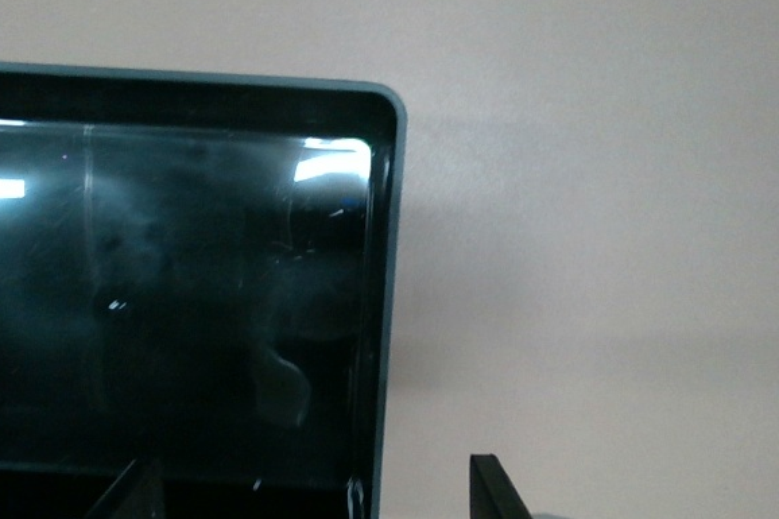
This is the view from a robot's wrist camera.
Estimate the straight-line distance from the gripper tips to the box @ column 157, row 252. Answer in a sentence.
It measures 202 millimeters.
